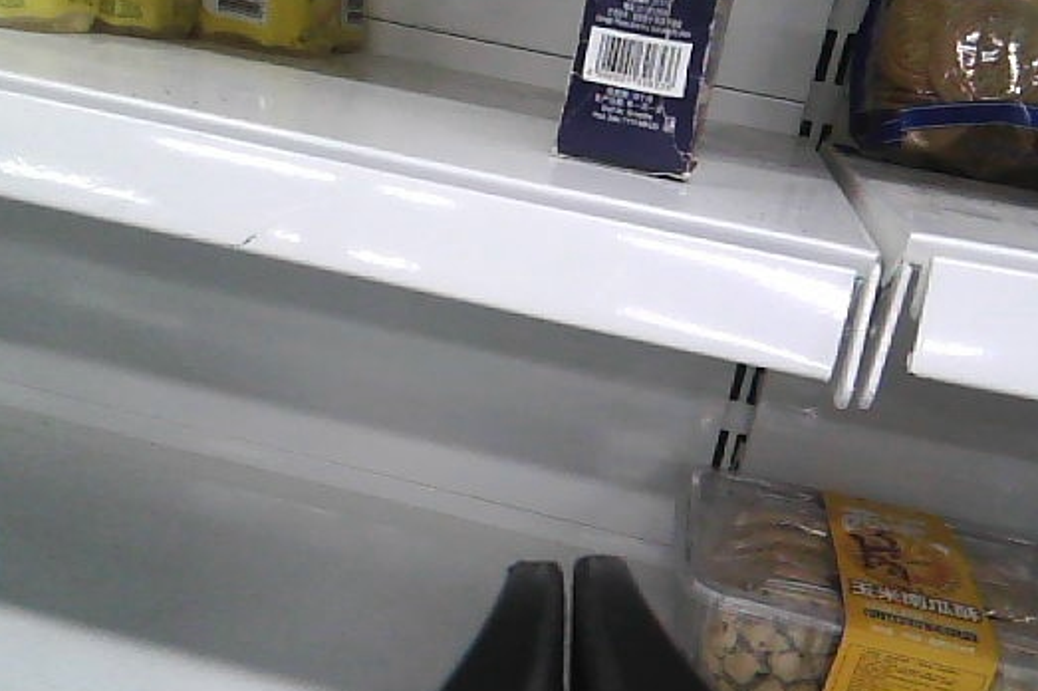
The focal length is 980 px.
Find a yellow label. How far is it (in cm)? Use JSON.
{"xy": [904, 628], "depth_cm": 47.5}
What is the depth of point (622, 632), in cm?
9.7
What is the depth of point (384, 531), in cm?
65.7
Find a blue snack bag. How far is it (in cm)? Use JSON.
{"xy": [1029, 62], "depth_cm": 43.6}
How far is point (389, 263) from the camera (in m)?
0.259
